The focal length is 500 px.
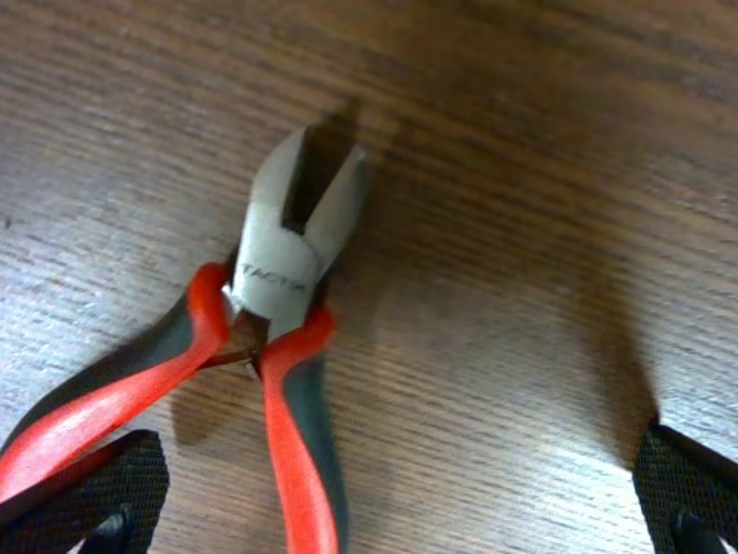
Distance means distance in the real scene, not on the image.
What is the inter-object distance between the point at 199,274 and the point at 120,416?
0.107ft

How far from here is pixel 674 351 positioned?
8.5 cm

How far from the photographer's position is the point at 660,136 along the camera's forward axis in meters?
0.073

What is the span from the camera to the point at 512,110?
7.4cm

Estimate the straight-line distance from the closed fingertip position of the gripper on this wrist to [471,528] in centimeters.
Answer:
2.7

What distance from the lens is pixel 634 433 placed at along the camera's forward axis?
0.092 meters

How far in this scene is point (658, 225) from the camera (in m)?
0.078

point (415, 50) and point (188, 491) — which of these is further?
point (188, 491)

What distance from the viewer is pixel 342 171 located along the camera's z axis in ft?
0.258

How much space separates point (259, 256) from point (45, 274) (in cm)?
4.6

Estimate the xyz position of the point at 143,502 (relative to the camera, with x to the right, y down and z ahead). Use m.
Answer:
(-0.040, 0.040, 0.091)

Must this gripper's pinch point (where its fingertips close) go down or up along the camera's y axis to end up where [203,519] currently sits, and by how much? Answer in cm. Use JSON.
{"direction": "down", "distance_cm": 1.9}

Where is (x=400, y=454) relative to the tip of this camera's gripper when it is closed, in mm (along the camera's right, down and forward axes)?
(1, 2, 5)

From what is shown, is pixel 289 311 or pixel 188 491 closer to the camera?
pixel 289 311

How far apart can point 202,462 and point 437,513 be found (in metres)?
0.050

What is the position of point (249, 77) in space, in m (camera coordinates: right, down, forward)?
(-0.018, -0.030, 0.077)

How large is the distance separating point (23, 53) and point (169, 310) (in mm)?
46

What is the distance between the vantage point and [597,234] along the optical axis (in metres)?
0.079

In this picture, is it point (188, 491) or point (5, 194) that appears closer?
point (5, 194)

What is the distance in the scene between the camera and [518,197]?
0.258 ft

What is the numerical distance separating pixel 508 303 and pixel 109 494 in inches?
2.82

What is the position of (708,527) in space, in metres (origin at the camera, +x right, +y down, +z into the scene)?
(0.051, 0.038, 0.071)

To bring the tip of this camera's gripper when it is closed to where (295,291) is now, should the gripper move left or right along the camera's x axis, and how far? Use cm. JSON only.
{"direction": "left", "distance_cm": 1.7}

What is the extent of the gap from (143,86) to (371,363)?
59 mm

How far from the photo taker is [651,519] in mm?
88
